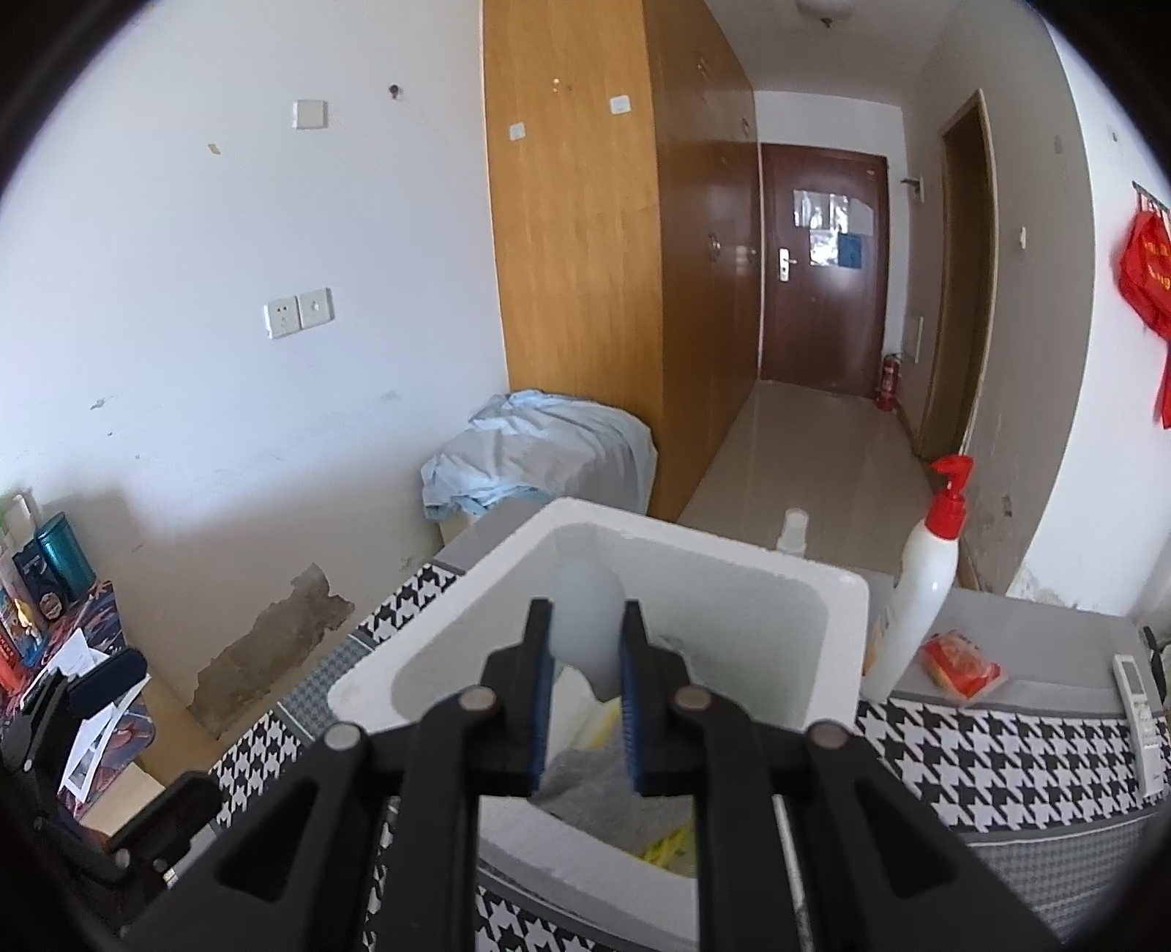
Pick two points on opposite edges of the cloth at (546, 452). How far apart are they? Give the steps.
True span ≈ 68.3 cm
Edge pixels: (432, 457), (655, 449)
Span in pixels = √((655 - 432)² + (457 - 449)²) = 223 px
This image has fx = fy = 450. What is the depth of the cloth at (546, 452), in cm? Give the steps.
Distance = focal length × true span / span in pixels = 450 × 68.3 / 223 = 137.8 cm
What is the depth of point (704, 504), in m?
1.93
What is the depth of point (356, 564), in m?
1.15
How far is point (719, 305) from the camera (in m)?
1.88
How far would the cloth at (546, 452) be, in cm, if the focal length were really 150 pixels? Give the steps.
Distance = focal length × true span / span in pixels = 150 × 68.3 / 223 = 45.9 cm
